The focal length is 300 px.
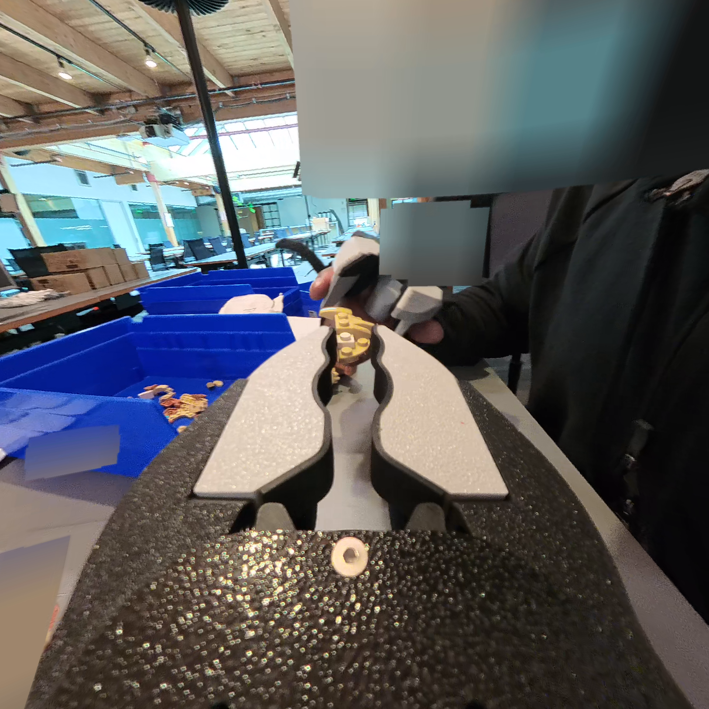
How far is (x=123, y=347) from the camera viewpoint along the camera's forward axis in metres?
0.46

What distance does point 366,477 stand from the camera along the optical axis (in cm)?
26.2

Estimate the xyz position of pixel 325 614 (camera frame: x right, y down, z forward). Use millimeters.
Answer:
(-4, 38, 43)

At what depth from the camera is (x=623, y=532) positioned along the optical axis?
0.20m

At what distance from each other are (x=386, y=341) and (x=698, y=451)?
0.19m

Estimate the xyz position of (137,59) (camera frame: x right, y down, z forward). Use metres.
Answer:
(-3.159, -4.286, 4.324)

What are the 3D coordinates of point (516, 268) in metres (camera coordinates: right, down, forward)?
(0.218, -0.116, 0.400)

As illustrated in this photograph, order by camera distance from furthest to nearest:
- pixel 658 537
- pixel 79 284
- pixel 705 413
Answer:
1. pixel 79 284
2. pixel 658 537
3. pixel 705 413

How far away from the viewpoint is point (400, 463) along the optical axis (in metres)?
0.07

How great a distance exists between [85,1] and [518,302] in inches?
222.11

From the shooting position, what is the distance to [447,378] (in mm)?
95

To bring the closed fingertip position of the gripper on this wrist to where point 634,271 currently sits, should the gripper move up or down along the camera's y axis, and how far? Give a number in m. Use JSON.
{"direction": "up", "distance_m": 0.045}

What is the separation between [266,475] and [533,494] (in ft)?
0.19

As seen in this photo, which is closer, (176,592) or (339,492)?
(176,592)

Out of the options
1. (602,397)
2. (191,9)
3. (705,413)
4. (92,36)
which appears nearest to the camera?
(705,413)

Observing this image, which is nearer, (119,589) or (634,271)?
(119,589)

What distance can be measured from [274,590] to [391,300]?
0.22m

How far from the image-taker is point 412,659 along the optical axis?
39mm

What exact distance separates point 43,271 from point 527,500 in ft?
10.41

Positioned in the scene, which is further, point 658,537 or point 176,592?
point 658,537

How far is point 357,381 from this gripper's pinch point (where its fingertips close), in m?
0.28

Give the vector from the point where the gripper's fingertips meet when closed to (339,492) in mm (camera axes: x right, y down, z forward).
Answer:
(-11, 127, 107)

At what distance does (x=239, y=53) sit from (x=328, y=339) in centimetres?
633.7

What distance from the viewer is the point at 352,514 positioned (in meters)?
0.23

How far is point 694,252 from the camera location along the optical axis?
6.49 inches

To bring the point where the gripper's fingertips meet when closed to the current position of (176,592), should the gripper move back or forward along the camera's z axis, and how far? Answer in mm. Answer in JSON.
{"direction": "back", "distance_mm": 98}

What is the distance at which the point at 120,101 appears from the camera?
4710 mm
